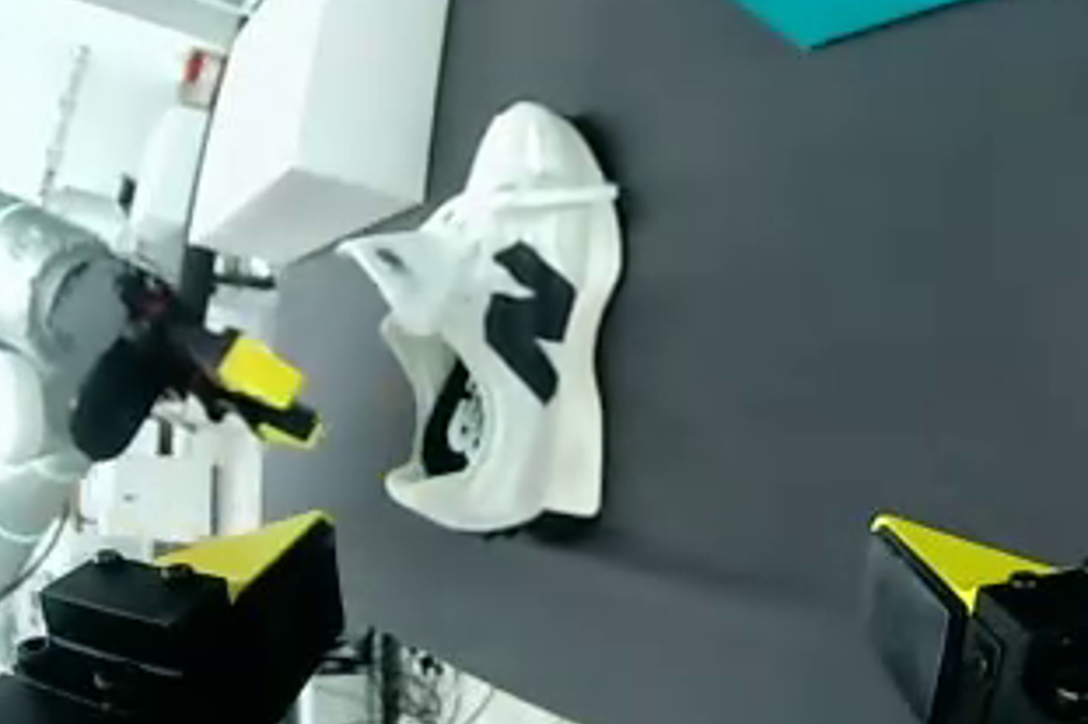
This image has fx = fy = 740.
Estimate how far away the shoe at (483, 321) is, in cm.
47.3
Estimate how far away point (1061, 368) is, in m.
0.272
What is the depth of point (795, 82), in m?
0.403
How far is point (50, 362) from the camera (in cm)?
35.5
